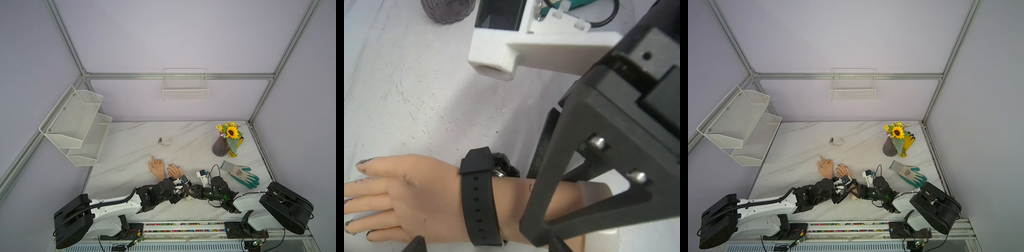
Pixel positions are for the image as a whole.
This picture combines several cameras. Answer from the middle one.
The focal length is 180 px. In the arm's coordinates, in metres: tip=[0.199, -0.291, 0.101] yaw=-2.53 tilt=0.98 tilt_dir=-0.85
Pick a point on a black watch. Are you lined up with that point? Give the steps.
Black watch: at (477, 203)
Where the gripper would land, going straight down: (499, 247)
Offset right in the image: about -0.013 m
Offset up in the image: about 0.028 m
Image right, in the arm's axes = (cos(yaw), sin(yaw)) = (cos(-2.53), sin(-2.53)) = (-0.819, -0.574)
Image up, in the arm's axes = (-sin(yaw), cos(yaw)) = (0.574, -0.819)
Move = offset right * image right + offset up * image up = -0.013 * (-0.819, -0.574) + 0.028 * (0.574, -0.819) = (0.027, -0.015) m
Target = tip + move = (0.199, -0.291) + (0.027, -0.015) = (0.226, -0.306) m
Length of the move = sqrt(0.027^2 + (-0.015)^2) = 0.031 m
Lined up (within 0.02 m)? 0.031 >= 0.02, so no
